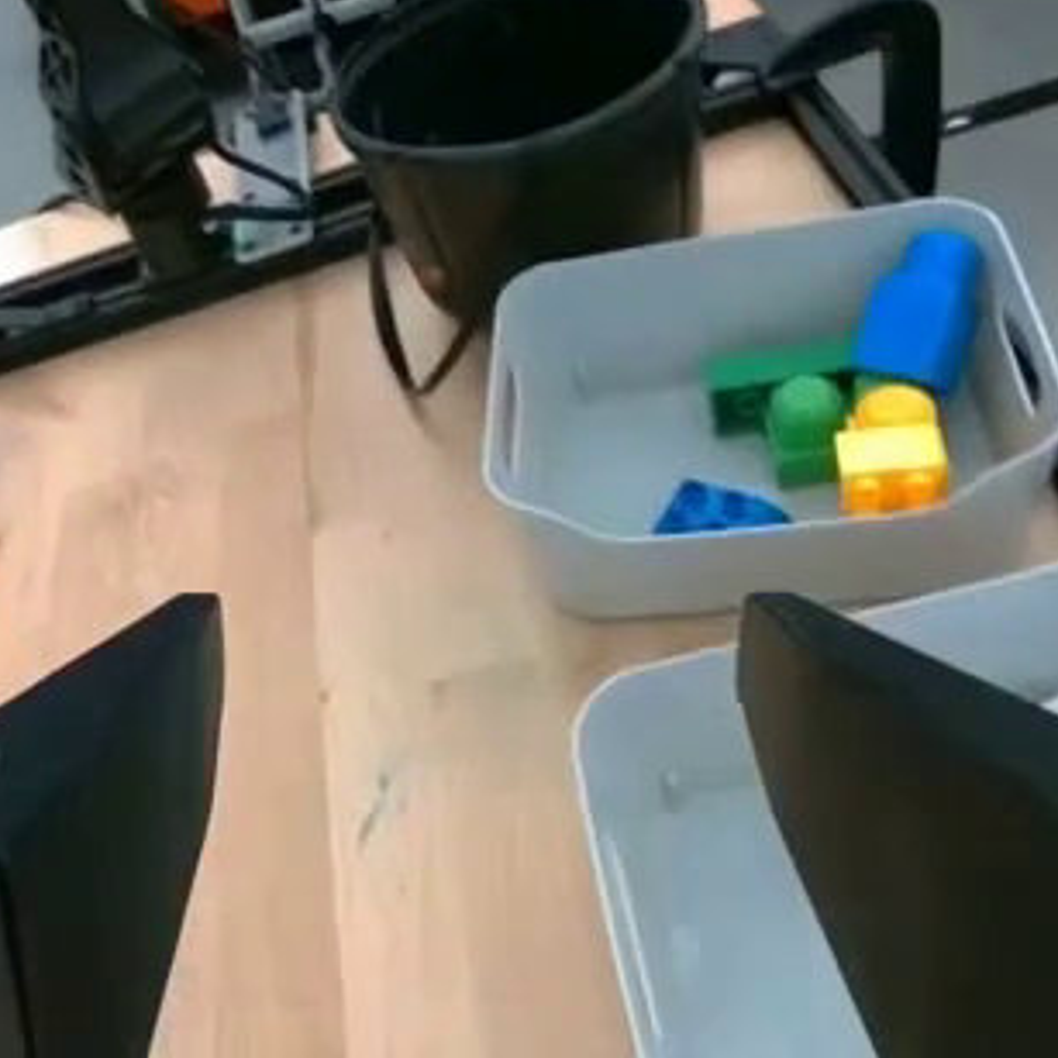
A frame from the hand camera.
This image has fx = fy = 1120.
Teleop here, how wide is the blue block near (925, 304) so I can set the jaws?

about 1.5 inches

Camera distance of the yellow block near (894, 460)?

about 14.8 inches

